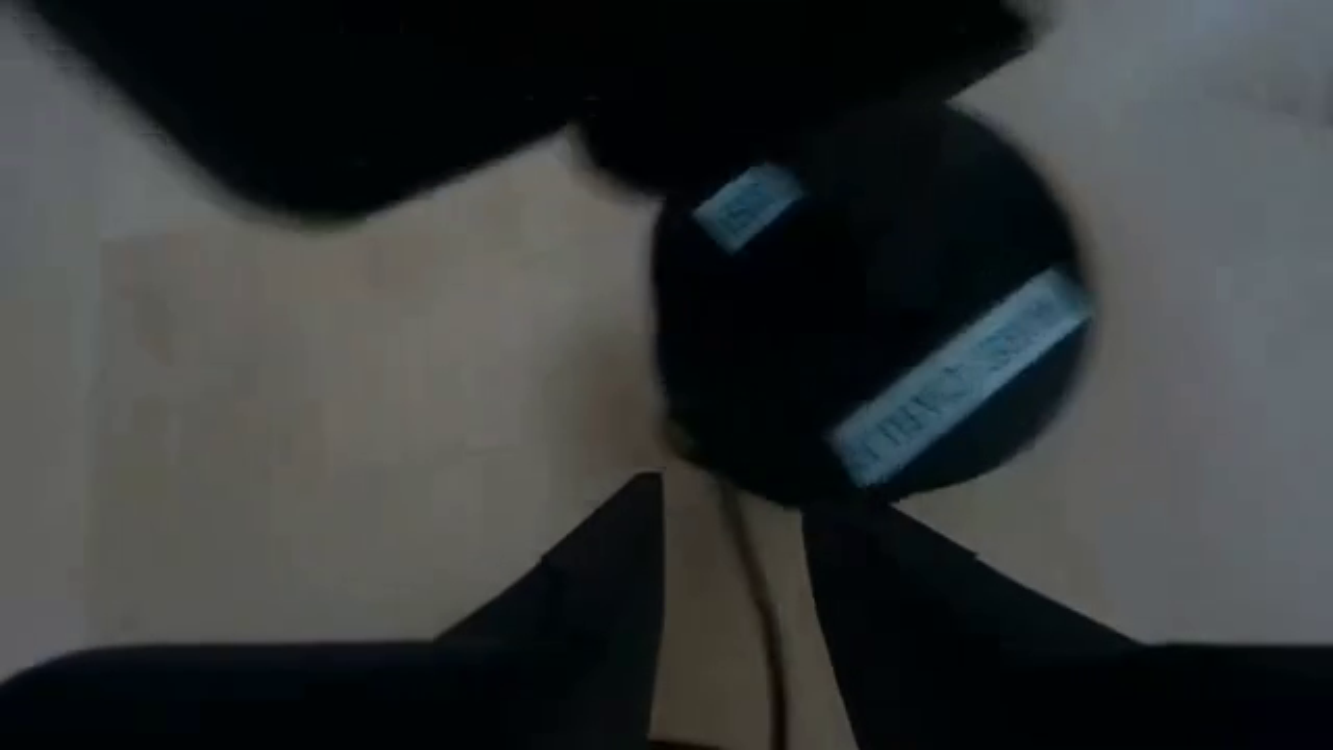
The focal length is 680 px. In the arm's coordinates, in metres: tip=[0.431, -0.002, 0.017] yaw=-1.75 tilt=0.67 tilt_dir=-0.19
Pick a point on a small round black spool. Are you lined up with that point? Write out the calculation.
Small round black spool: pixel (802, 315)
Going straight down, the gripper lands at: (737, 492)
Offset right in the picture ≈ 0.008 m
Offset up in the picture ≈ 0.024 m
Picture right, in the arm's axes = (cos(yaw), sin(yaw)) = (cos(-1.75), sin(-1.75)) = (-0.178, -0.984)
Picture up, in the arm's axes = (-sin(yaw), cos(yaw)) = (0.984, -0.178)
Move = offset right × picture right + offset up × picture up = 0.008 × (-0.178, -0.984) + 0.024 × (0.984, -0.178) = (0.022, -0.012) m
Goal = tip + move = (0.431, -0.002) + (0.022, -0.012) = (0.453, -0.014) m
Distance to move = √(0.022² + (-0.012)²) = 0.025 m
Lined up (within 0.02 m)? 0.025 ≥ 0.02, so no
